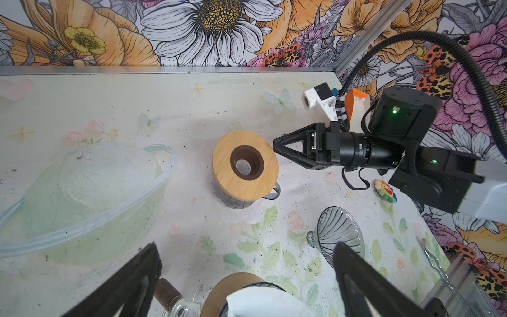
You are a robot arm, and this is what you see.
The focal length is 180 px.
* **end effector tip to the handle near (275,196) distance:** 32.7 cm
* **Euclidean distance to the wooden lid near (242,145) from fingertips:** 23.2 cm
